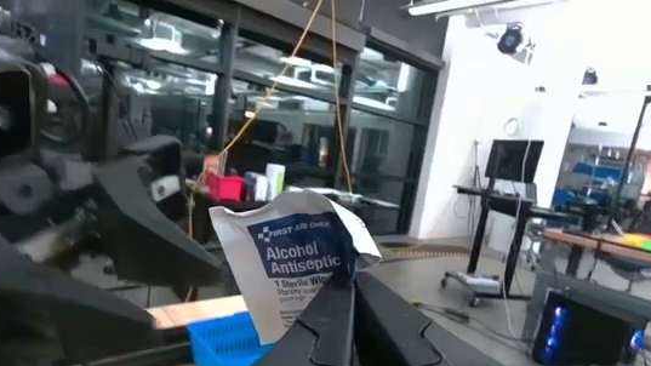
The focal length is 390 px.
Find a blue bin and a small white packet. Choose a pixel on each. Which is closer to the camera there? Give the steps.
Blue bin: at (227, 346), depth ≈ 56.4 cm
Small white packet: at (293, 241), depth ≈ 10.7 cm
Depths: 10.7 < 56.4
Closer: small white packet
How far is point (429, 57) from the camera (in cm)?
475.6
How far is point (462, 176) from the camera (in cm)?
518.1
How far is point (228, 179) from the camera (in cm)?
230.5
